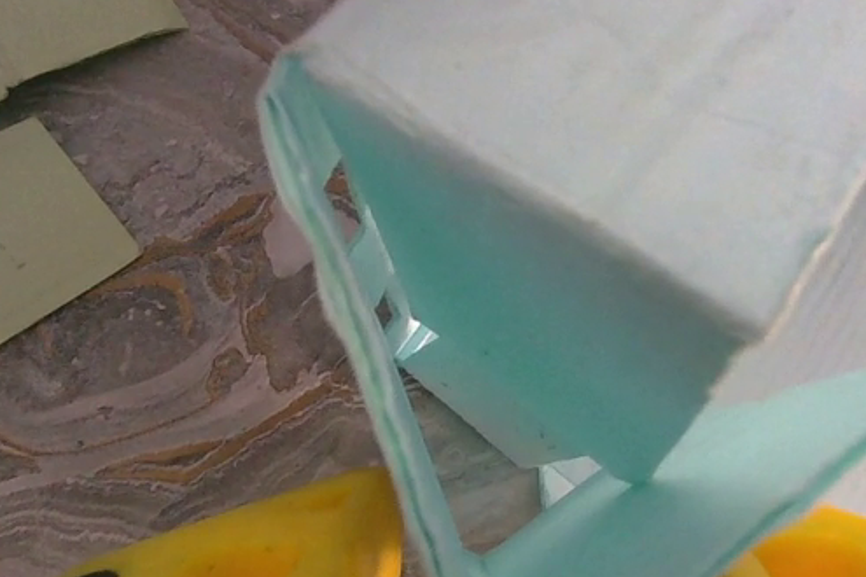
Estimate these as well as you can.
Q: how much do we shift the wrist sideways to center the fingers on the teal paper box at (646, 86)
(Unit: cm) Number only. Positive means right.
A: +1.0
